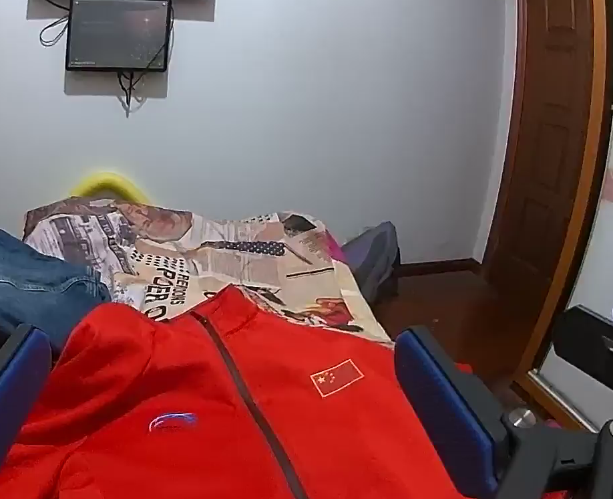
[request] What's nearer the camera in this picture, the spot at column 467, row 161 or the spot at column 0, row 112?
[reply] That's the spot at column 0, row 112.
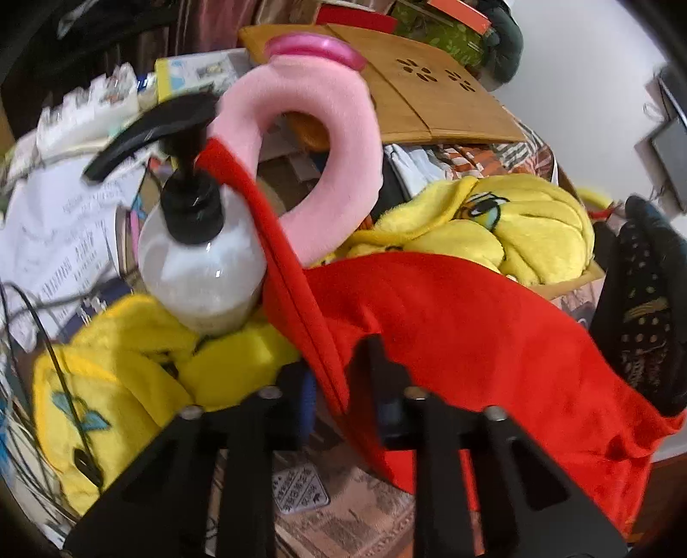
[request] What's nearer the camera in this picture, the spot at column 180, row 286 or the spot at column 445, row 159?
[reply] That's the spot at column 180, row 286.
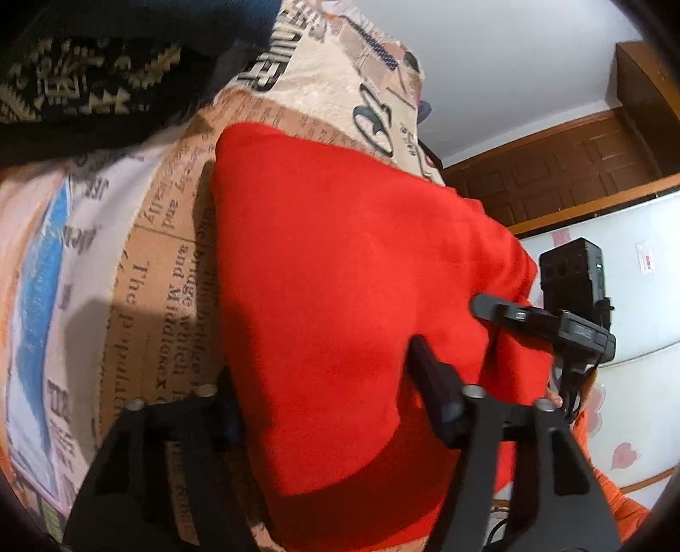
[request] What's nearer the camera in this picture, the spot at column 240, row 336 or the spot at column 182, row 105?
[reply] That's the spot at column 240, row 336.
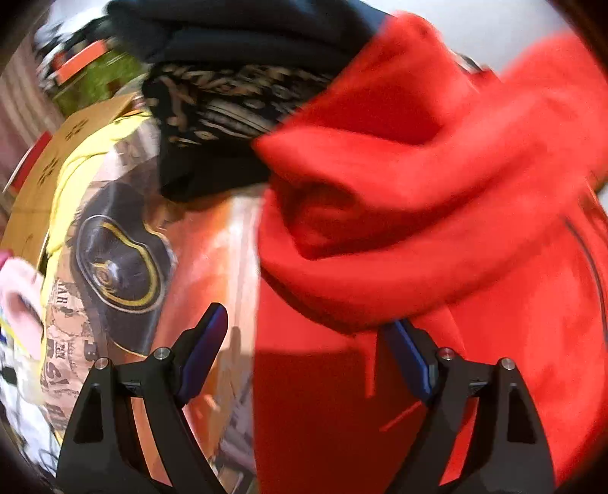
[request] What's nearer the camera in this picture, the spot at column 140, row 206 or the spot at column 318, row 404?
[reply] That's the spot at column 318, row 404.
